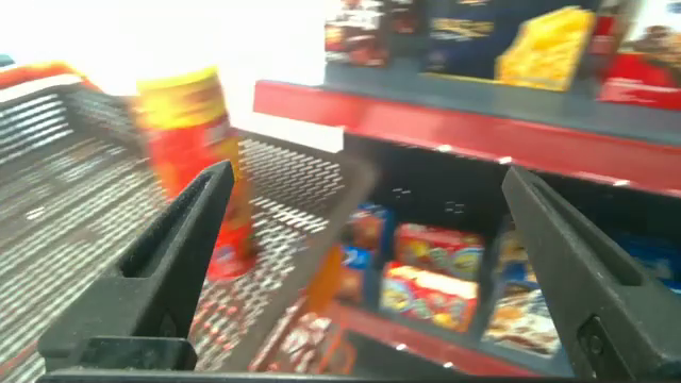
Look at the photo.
The distance from the camera to the spot at pixel [361, 98] is 363 mm.
Of the spot at pixel [108, 305] and the spot at pixel [599, 153], the one farther from the camera is the spot at pixel [599, 153].
The spot at pixel [418, 121] and the spot at pixel [361, 98] are 64 mm apart.
By my estimate, the spot at pixel [536, 189] is 110 mm from the camera.
